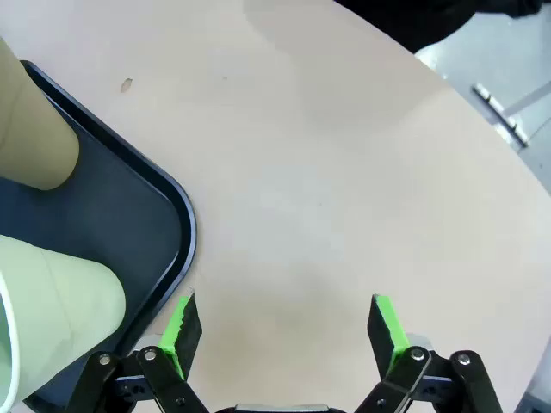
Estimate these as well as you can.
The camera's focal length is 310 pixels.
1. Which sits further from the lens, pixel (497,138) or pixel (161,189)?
pixel (497,138)
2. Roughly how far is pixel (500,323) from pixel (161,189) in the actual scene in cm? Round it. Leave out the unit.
37
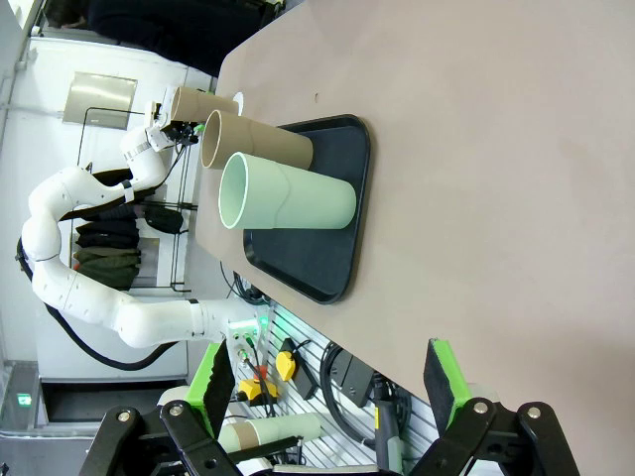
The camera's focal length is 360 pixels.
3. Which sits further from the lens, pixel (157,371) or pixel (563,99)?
pixel (157,371)
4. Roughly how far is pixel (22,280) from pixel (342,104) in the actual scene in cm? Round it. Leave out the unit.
454
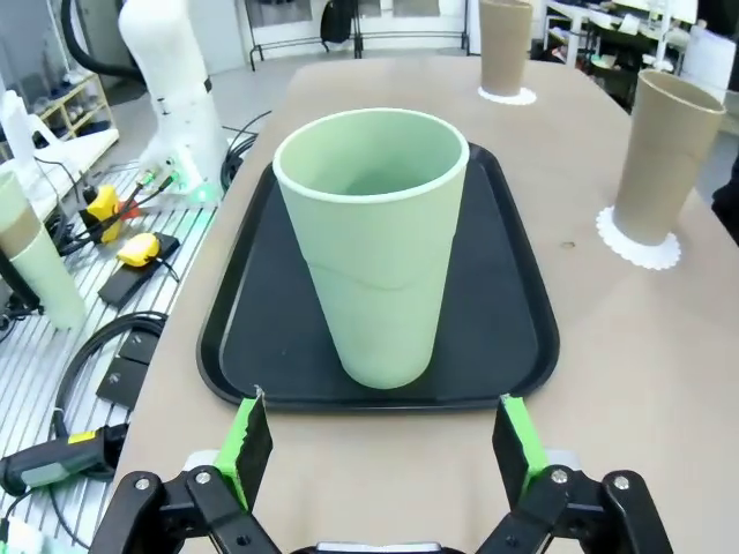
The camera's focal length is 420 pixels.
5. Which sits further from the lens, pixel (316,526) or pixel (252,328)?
pixel (252,328)
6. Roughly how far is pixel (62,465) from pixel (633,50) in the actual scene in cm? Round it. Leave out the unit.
324
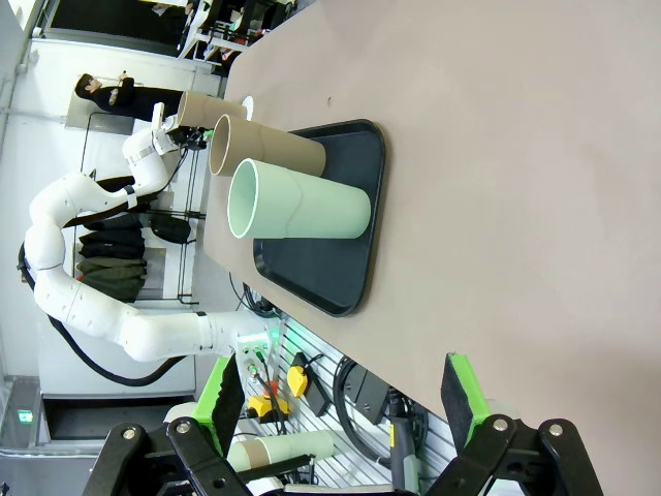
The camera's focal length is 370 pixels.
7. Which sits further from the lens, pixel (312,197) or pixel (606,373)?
pixel (312,197)
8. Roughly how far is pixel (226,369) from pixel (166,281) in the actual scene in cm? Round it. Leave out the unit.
444
